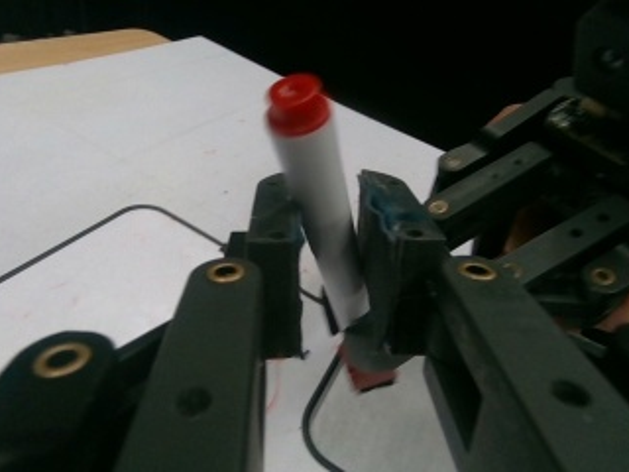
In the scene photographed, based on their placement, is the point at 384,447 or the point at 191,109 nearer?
the point at 384,447

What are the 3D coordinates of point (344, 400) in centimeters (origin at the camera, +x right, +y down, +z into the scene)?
(1.5, 8.2, 21.3)

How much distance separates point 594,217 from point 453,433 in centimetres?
9.0

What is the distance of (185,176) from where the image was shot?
12.53 inches

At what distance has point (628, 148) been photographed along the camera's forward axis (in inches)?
5.40

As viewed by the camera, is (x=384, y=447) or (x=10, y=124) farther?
(x=10, y=124)

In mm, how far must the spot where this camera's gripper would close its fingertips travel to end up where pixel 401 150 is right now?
379

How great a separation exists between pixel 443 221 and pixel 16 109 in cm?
33.7

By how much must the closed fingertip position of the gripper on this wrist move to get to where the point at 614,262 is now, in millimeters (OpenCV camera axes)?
(78, 12, 7)

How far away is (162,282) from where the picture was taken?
23.1cm

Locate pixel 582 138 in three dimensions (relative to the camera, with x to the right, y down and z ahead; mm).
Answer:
(90, -33, 144)

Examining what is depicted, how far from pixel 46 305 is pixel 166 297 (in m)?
0.055

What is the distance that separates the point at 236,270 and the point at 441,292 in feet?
0.111

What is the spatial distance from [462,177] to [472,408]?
0.103m

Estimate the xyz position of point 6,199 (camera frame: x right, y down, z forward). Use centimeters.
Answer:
(-18.3, -2.2, 24.8)

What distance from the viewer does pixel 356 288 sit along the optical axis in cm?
10.7

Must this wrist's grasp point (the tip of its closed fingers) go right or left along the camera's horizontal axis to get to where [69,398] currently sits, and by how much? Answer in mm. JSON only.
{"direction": "left", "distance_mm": 31}

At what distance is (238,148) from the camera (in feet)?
1.214

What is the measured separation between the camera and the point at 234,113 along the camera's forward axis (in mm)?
421

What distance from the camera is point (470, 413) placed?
65mm

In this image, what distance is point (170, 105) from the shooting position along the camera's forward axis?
39.6 centimetres

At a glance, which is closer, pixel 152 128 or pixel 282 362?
pixel 282 362

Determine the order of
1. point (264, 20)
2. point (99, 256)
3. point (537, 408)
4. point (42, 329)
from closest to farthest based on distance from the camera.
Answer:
point (537, 408)
point (42, 329)
point (99, 256)
point (264, 20)

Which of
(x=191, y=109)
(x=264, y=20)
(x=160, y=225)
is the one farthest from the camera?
(x=264, y=20)

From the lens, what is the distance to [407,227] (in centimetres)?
8.0

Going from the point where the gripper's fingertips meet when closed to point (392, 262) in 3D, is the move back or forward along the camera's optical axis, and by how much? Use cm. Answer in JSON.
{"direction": "back", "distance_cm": 2.8}
